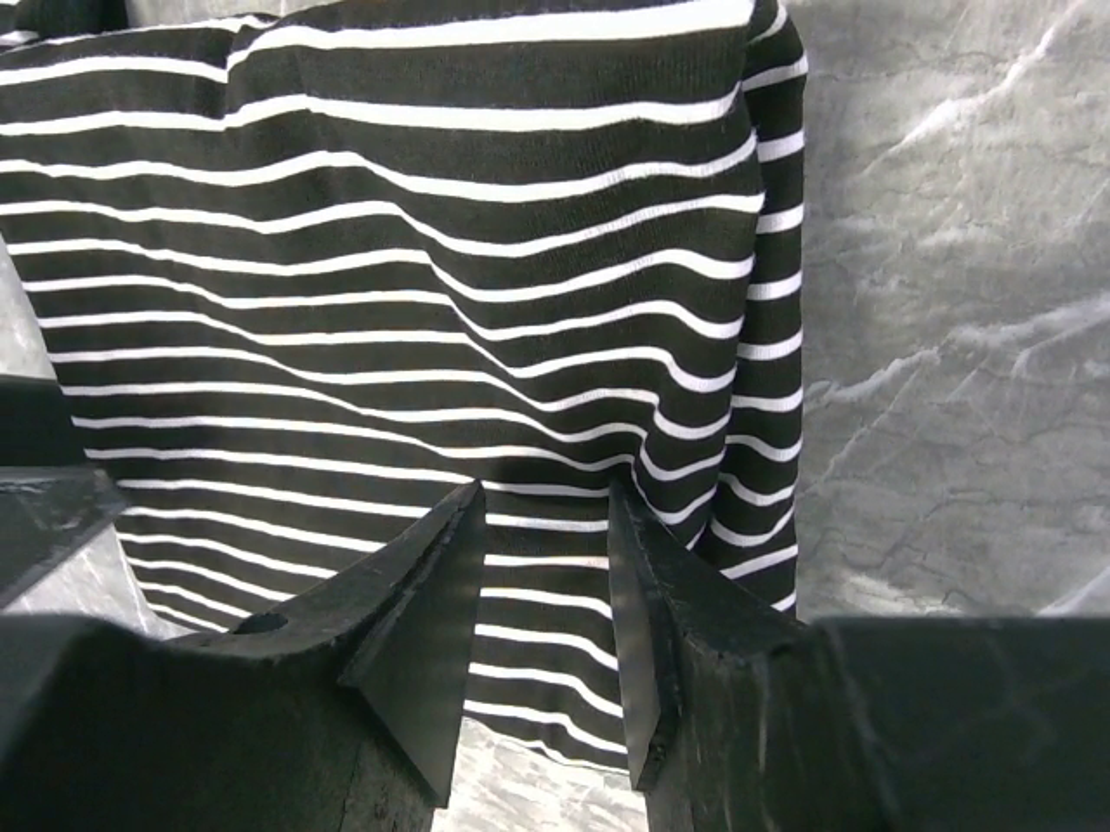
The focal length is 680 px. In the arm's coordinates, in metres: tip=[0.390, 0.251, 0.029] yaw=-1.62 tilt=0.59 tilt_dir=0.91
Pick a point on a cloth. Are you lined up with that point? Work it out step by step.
Cloth: at (434, 260)
Spot straight below the gripper: (544, 497)
Error right in the image ~ -0.018 m
Error up in the image ~ 0.052 m
Image right, in the arm's axes = (cos(yaw), sin(yaw)) = (cos(-1.62), sin(-1.62)) = (-0.049, -0.999)
Image up, in the arm's axes = (-sin(yaw), cos(yaw)) = (0.999, -0.049)
Move = error right * image right + error up * image up = -0.018 * (-0.049, -0.999) + 0.052 * (0.999, -0.049) = (0.053, 0.015) m
Target = tip + move = (0.390, 0.251) + (0.053, 0.015) = (0.443, 0.266) m
Length of the move = sqrt(0.053**2 + 0.015**2) = 0.055 m
Lined up (within 0.02 m)? 0.055 >= 0.02, so no
